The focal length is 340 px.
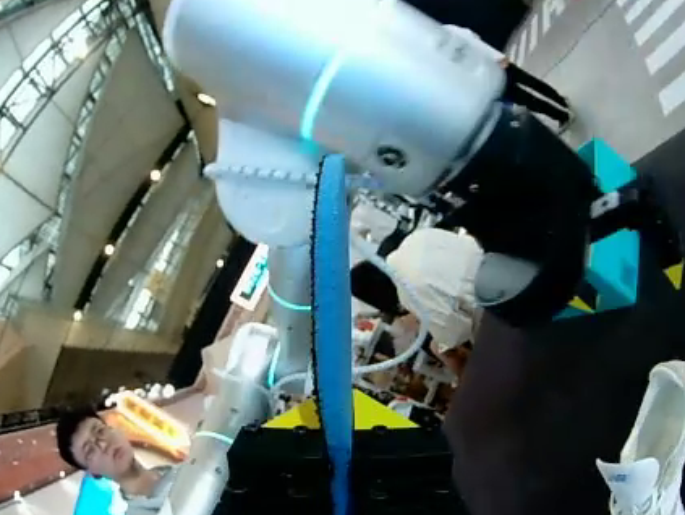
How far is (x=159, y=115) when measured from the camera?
5.141 meters

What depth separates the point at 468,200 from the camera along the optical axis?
0.596 feet

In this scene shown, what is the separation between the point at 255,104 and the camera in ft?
0.561

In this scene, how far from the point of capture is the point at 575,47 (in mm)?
2416

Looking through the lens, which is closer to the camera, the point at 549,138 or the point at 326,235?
the point at 326,235

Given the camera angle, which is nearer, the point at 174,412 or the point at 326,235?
the point at 326,235

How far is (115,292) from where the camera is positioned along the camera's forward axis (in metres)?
5.292

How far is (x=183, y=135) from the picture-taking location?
600.9 centimetres

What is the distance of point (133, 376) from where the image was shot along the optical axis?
18.890ft

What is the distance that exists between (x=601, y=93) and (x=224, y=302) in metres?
7.116

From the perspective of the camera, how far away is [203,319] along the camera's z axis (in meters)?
6.779

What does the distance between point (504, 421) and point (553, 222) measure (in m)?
0.659

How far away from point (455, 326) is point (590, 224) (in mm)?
1138

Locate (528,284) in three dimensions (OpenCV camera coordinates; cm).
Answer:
(9.5, 1.3, 15.6)

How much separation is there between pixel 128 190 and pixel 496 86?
6465 mm

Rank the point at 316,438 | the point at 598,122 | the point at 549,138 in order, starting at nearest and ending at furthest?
1. the point at 316,438
2. the point at 549,138
3. the point at 598,122

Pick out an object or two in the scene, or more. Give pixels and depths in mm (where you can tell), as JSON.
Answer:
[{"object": "insole", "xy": [331, 339], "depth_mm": 85}, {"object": "sneaker", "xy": [651, 476]}]

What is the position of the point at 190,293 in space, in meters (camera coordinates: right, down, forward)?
(-3.192, 0.749, 6.636)
